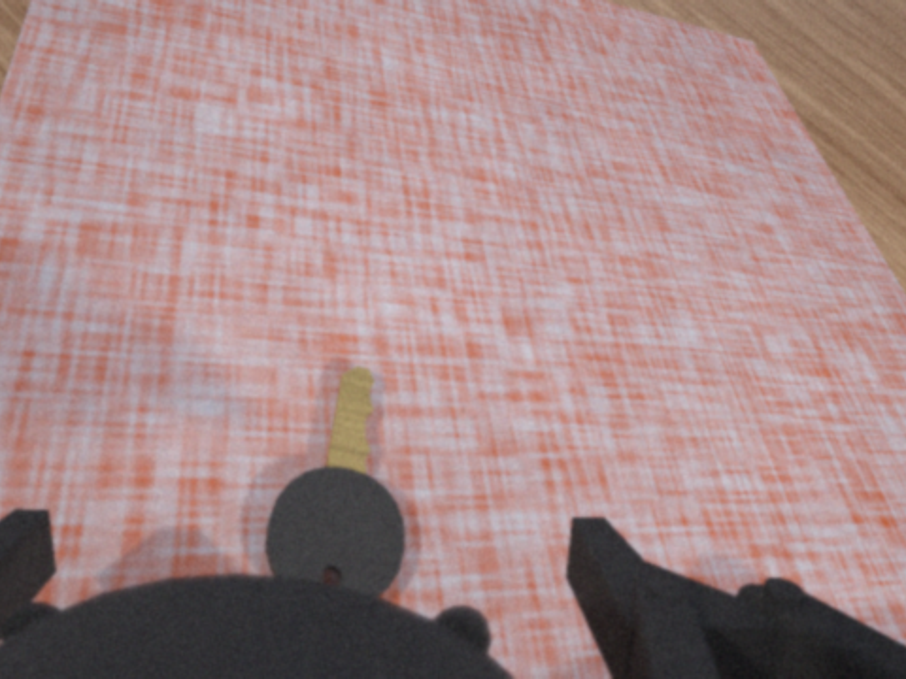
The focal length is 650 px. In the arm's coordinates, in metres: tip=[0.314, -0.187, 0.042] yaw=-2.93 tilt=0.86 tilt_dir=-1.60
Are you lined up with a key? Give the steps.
Key: pixel (340, 508)
Going straight down, the gripper lands at: (292, 573)
Offset right in the picture ≈ 0.009 m
Offset up in the picture ≈ 0.013 m
Picture right, in the arm's axes = (cos(yaw), sin(yaw)) = (cos(-2.93), sin(-2.93)) = (-0.978, -0.210)
Picture up, in the arm's axes = (-sin(yaw), cos(yaw)) = (0.210, -0.978)
Move = offset right × picture right + offset up × picture up = 0.009 × (-0.978, -0.210) + 0.013 × (0.210, -0.978) = (-0.006, -0.015) m
Goal = tip + move = (0.314, -0.187) + (-0.006, -0.015) = (0.308, -0.202) m
Length of the move = √((-0.006)² + (-0.015)²) = 0.016 m
Lined up (within 0.02 m)? 0.016 < 0.02, so yes
